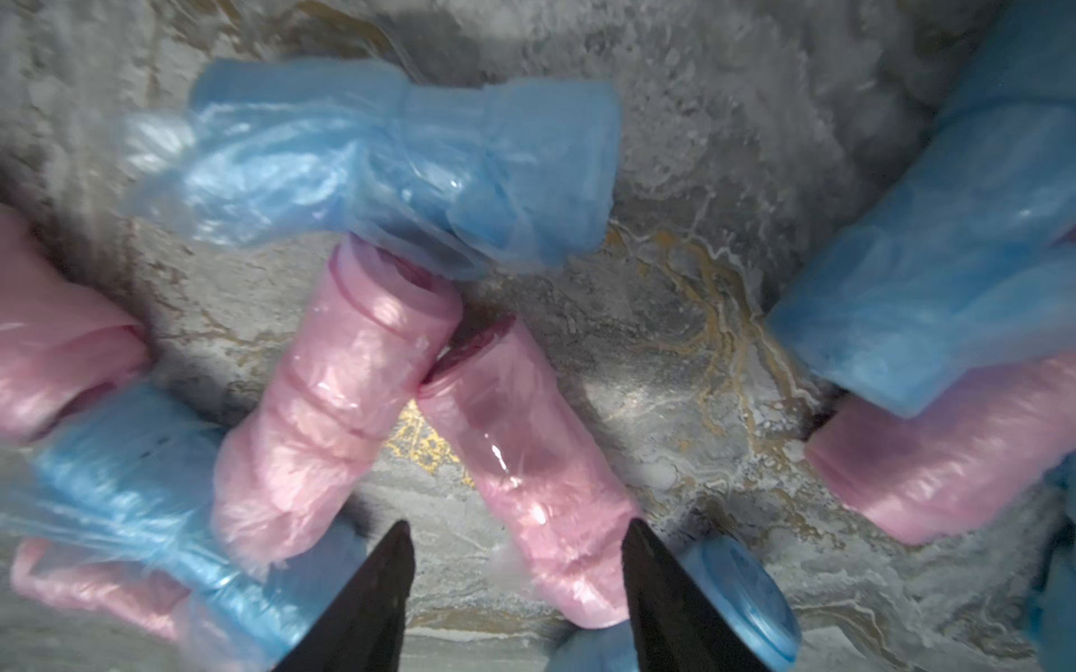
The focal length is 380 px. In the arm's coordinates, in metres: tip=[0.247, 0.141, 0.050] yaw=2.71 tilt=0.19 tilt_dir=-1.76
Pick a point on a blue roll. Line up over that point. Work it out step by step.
Blue roll: pixel (472, 178)
Spot straight below the gripper: (526, 492)
Error right in the image ≈ -0.013 m
Error up in the image ≈ 0.082 m
Image right, in the arm's axes = (cos(yaw), sin(yaw)) = (cos(2.71), sin(2.71)) = (-0.908, 0.418)
Image up, in the arm's axes = (-sin(yaw), cos(yaw)) = (-0.418, -0.908)
Move = error right · image right + error up · image up = -0.013 · (-0.908, 0.418) + 0.082 · (-0.418, -0.908) = (-0.022, -0.080) m
Target = tip + move = (0.247, 0.141) + (-0.022, -0.080) = (0.225, 0.061) m
Length of the move = √((-0.022)² + (-0.080)²) = 0.083 m
Lined up before the move (within 0.02 m)? 0.083 ≥ 0.02, so no
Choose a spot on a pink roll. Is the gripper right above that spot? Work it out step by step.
Pink roll: pixel (491, 402)
Spot straight below the gripper: (526, 492)
Error right in the image ≈ -0.010 m
Error up in the image ≈ 0.027 m
Image right, in the arm's axes = (cos(yaw), sin(yaw)) = (cos(2.71), sin(2.71)) = (-0.908, 0.418)
Image up, in the arm's axes = (-sin(yaw), cos(yaw)) = (-0.418, -0.908)
Move = error right · image right + error up · image up = -0.010 · (-0.908, 0.418) + 0.027 · (-0.418, -0.908) = (-0.002, -0.029) m
Target = tip + move = (0.247, 0.141) + (-0.002, -0.029) = (0.245, 0.112) m
Length of the move = √((-0.002)² + (-0.029)²) = 0.029 m
Lined up (within 0.02 m)? 0.029 ≥ 0.02, so no
